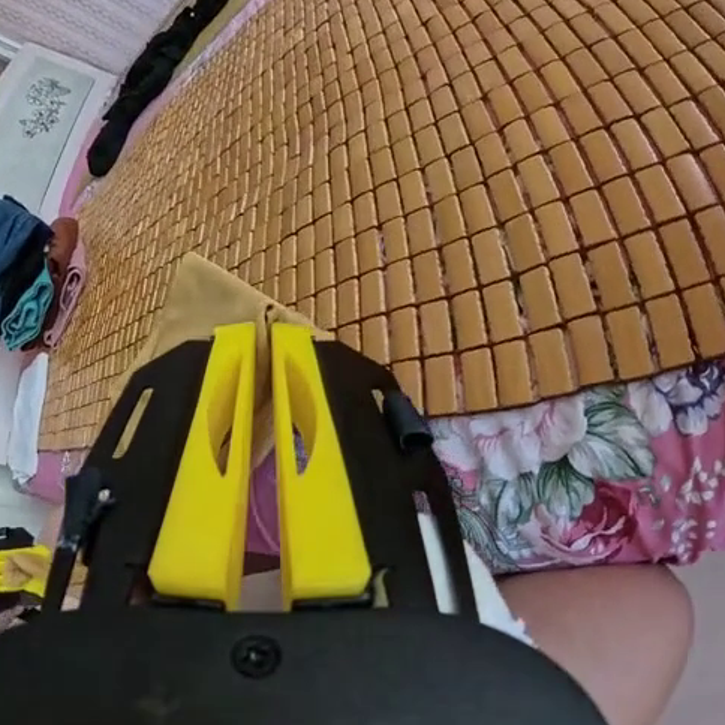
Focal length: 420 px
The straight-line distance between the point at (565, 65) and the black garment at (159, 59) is 107.1 cm.
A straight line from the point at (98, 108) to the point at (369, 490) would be 198.3 cm long.
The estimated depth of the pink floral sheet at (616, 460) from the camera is 19.6 cm.
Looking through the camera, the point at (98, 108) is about 132.4 cm away.
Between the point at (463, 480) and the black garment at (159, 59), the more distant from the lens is the black garment at (159, 59).
